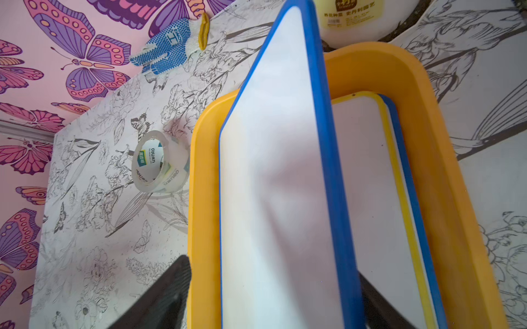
Centering the claw on the shallow yellow-orange plastic storage box seen at (377, 67) means moving it eleven centimetres right and eight centimetres up.
Looking down the gripper's axis, the fingertips are behind the tape roll seen at (152, 155) by twenty-seven centimetres.
With respect to the fingers, the tape roll seen at (152, 155) is located on the left.
The distance between the camera and the shallow yellow-orange plastic storage box seen at (377, 67) comes out to seventeen centimetres.
